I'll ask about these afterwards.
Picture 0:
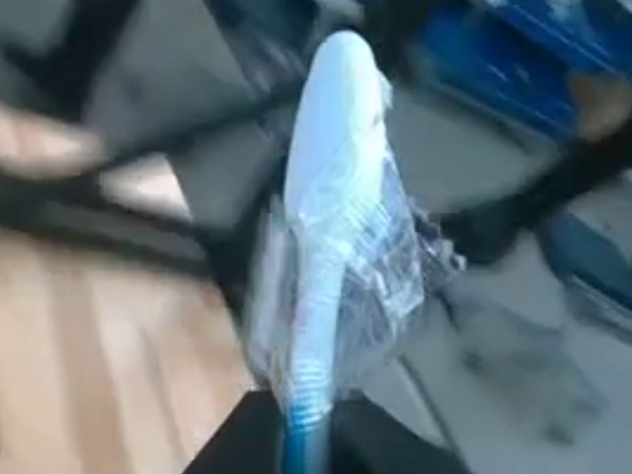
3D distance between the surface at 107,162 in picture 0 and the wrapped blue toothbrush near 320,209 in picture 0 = 0.53 meters
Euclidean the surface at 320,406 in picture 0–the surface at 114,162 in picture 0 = 0.55 meters
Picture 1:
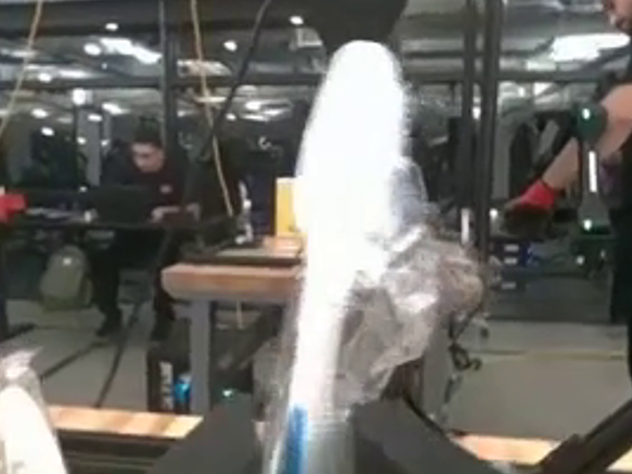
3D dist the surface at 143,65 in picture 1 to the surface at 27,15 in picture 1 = 0.80 meters
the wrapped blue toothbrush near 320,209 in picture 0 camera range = 0.11 meters
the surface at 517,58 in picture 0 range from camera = 5.37 meters
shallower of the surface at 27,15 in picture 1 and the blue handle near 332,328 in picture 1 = the blue handle near 332,328 in picture 1
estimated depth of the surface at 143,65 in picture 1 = 4.80 meters
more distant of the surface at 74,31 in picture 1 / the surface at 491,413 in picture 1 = the surface at 74,31 in picture 1
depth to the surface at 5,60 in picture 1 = 4.75 meters
